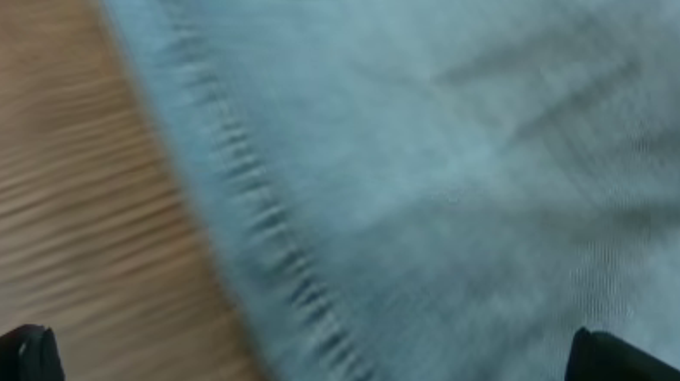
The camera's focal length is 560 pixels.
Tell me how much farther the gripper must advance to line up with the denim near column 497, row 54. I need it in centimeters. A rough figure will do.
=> 10 cm
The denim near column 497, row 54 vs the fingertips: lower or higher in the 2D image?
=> Higher
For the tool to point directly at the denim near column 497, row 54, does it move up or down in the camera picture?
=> Up
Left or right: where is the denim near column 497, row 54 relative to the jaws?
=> Right
